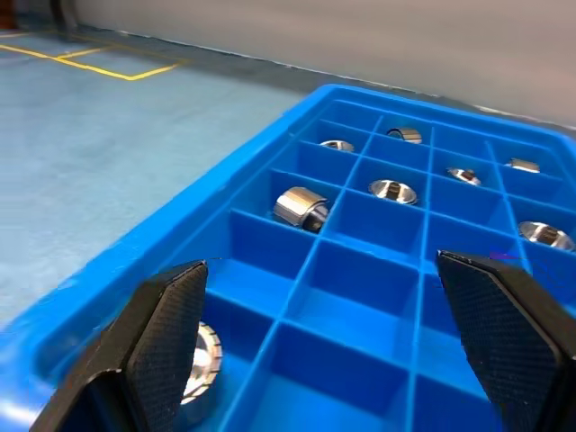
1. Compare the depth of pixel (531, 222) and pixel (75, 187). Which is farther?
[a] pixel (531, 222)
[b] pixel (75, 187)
b
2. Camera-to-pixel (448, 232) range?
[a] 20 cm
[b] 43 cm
a
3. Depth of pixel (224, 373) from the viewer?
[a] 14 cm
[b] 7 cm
a
